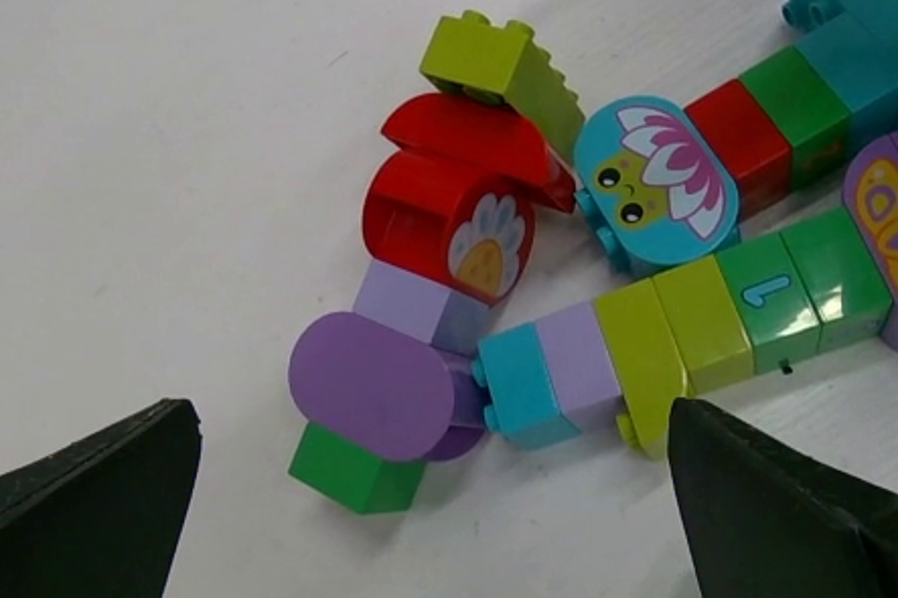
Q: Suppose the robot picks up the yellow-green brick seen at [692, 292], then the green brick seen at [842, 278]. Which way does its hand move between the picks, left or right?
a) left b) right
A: b
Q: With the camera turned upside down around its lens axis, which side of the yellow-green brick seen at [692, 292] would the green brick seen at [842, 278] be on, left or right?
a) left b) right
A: a
